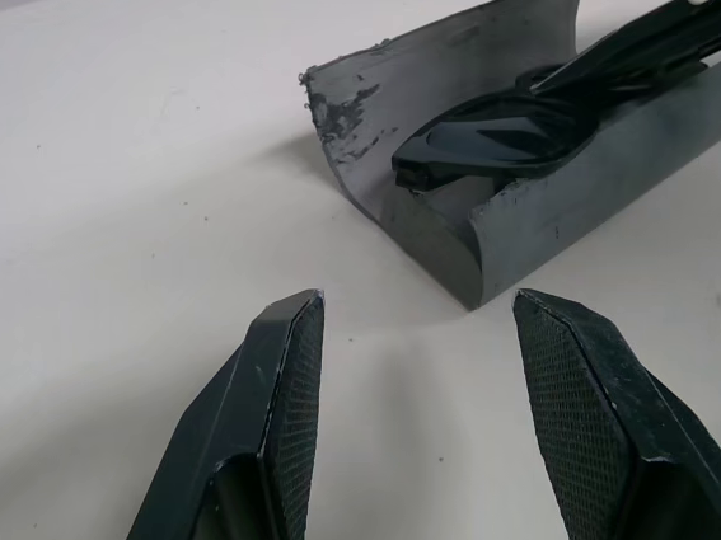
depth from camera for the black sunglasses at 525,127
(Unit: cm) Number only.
16.0
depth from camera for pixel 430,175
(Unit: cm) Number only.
16.1
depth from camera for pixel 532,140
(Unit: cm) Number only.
15.6
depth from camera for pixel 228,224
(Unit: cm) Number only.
22.2
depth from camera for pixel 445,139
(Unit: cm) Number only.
16.0
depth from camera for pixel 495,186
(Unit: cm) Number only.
16.3
